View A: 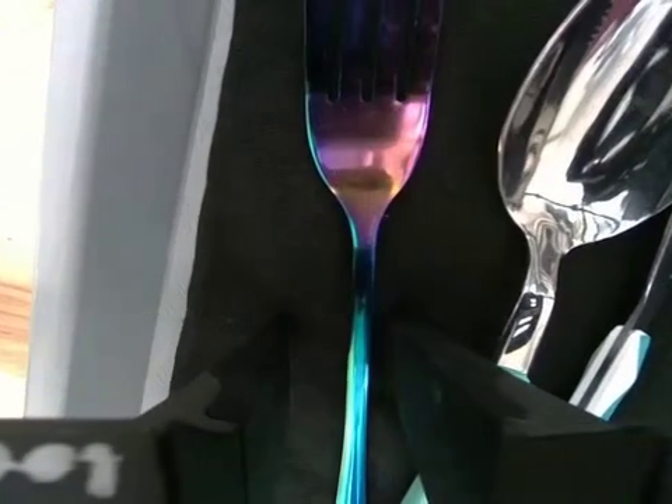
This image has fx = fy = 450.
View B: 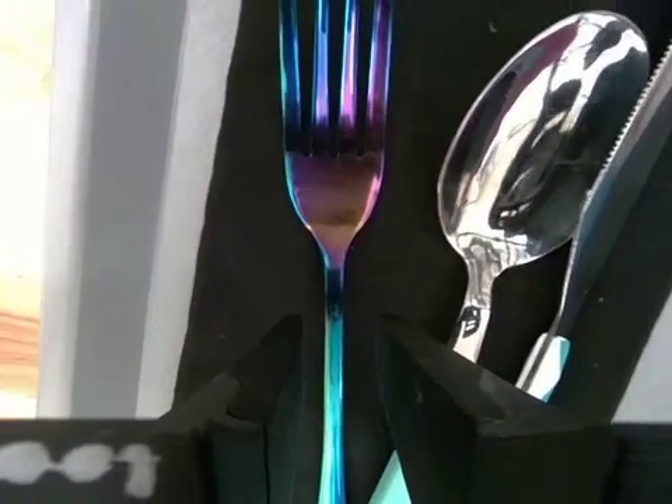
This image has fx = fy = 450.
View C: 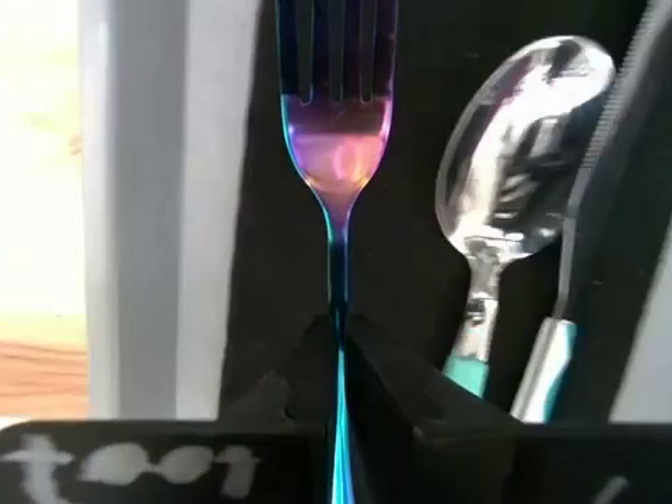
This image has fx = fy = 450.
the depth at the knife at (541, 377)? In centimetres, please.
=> 14
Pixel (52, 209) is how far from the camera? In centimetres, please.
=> 14
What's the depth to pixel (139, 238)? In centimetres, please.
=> 12
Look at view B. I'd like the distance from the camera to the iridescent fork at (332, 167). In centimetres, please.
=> 12
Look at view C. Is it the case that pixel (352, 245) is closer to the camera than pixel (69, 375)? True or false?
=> true
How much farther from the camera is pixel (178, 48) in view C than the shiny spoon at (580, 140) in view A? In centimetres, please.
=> 3
